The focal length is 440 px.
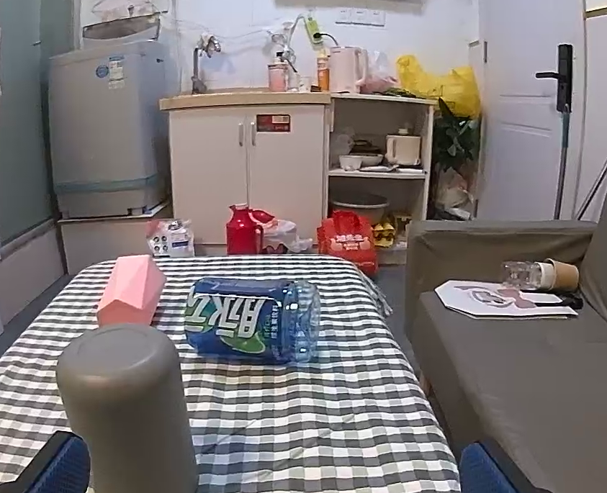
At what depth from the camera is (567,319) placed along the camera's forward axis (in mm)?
924

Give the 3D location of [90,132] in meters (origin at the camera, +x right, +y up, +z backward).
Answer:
(-0.949, 0.547, -1.808)

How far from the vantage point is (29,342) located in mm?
396

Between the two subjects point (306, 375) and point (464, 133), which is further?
point (464, 133)

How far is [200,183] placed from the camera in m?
1.992

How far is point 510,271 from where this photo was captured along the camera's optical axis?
1081 millimetres

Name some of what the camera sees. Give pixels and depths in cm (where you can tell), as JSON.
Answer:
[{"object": "blue-labelled water bottle", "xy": [253, 322]}, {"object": "cup", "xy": [127, 423], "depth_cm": 19.2}]

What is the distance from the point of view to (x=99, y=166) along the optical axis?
1.862m

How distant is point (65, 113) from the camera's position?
177.2 cm

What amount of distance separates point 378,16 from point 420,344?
6.115 ft

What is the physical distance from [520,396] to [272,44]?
82.24 inches

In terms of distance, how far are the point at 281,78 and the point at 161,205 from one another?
2.702 ft

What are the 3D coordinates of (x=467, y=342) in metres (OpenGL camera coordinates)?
(0.329, -0.182, -0.827)

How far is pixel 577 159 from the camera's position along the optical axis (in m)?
1.305

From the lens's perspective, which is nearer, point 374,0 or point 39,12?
point 39,12

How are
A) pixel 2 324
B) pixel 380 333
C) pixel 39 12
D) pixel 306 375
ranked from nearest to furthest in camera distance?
pixel 306 375
pixel 380 333
pixel 2 324
pixel 39 12

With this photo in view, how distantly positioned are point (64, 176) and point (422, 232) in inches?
64.70

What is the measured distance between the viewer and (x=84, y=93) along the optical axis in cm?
174.3
